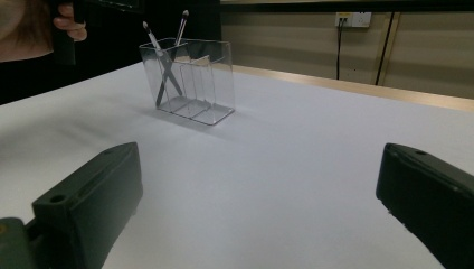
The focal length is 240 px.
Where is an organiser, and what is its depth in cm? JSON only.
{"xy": [188, 68], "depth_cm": 30.7}
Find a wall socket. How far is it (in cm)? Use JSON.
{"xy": [358, 19], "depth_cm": 123.5}
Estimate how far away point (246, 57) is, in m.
1.717
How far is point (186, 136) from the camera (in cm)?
32.1
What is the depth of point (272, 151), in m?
0.278
